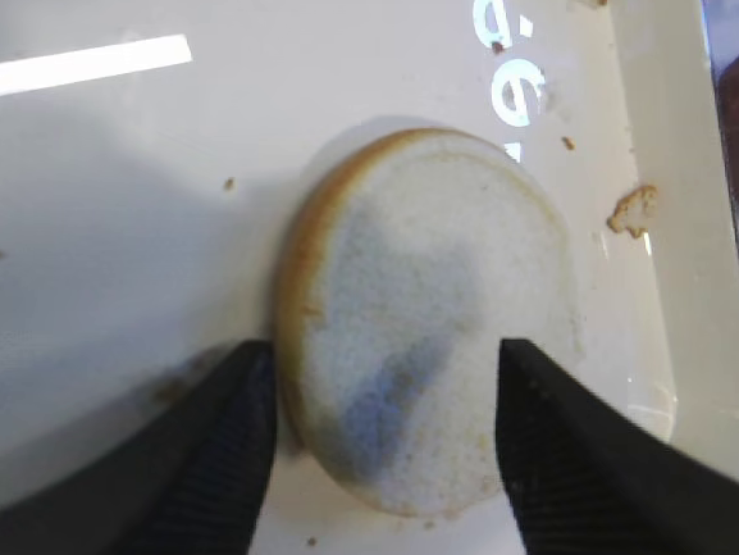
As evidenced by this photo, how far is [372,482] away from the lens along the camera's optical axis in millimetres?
137

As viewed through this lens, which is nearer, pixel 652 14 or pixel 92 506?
pixel 92 506

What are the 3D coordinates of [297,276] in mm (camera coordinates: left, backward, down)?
(14, -126, 0)

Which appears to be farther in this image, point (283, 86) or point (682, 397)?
point (682, 397)

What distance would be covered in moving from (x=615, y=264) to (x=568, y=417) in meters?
0.126

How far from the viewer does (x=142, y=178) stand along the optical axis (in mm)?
118

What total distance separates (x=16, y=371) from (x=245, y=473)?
0.146 feet

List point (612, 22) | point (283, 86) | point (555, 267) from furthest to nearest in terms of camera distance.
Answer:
point (612, 22), point (555, 267), point (283, 86)

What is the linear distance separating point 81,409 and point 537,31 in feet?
0.480

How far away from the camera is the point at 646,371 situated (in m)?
0.213

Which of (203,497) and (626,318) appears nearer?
(203,497)

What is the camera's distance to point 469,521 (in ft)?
0.561

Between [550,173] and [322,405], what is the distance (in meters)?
0.097

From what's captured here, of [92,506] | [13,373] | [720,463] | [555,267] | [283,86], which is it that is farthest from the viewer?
[720,463]

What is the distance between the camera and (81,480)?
74 millimetres

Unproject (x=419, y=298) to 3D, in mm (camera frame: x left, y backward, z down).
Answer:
(-11, -141, 5)

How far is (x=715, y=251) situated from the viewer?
0.199m

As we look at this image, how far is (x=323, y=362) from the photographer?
0.130 m

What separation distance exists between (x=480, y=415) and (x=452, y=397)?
0.036 ft

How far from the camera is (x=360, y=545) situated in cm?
15.2

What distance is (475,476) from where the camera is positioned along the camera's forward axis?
0.512ft

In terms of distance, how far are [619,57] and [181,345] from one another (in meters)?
0.156

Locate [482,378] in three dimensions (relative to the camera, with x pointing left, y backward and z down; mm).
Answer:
(-28, -155, 25)
